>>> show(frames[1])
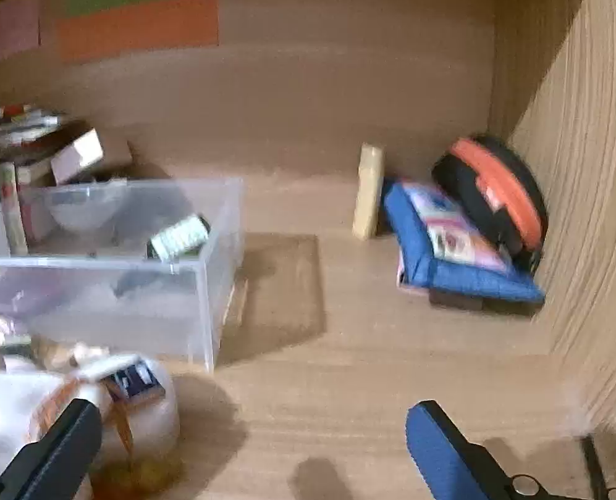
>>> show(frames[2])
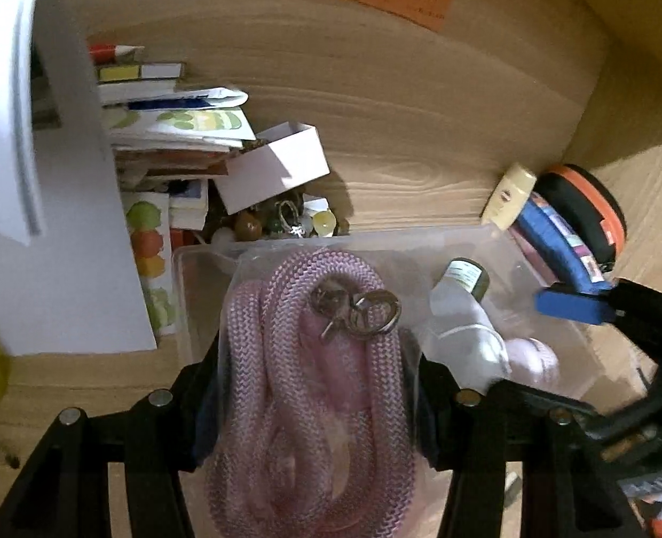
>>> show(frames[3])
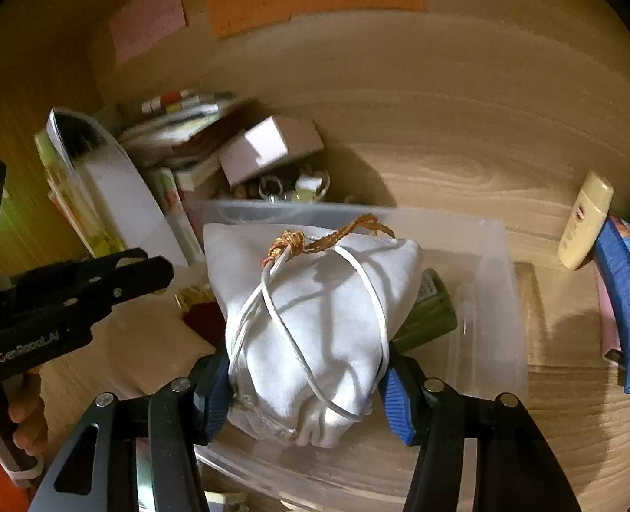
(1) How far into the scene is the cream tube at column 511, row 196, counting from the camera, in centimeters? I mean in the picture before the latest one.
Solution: 36.0
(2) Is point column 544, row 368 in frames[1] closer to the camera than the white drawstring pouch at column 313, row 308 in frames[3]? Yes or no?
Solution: no
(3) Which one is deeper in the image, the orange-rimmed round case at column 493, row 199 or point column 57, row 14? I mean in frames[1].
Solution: point column 57, row 14
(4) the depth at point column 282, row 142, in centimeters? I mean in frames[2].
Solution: 18.7
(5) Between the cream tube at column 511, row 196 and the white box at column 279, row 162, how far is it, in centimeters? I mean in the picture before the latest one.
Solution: 30.9
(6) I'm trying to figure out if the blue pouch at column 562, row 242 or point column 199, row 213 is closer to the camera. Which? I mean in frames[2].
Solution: point column 199, row 213
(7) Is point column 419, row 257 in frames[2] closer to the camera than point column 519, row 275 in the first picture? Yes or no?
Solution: yes
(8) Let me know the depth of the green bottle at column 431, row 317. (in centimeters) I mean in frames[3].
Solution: 13.7
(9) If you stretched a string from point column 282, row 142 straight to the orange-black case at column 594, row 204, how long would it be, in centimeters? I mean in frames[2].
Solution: 39.6
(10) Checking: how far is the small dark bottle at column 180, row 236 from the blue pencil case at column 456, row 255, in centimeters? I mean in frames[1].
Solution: 21.7
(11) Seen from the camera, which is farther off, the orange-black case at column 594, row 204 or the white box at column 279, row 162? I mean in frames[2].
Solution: orange-black case
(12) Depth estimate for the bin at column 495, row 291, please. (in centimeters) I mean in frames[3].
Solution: 12.3
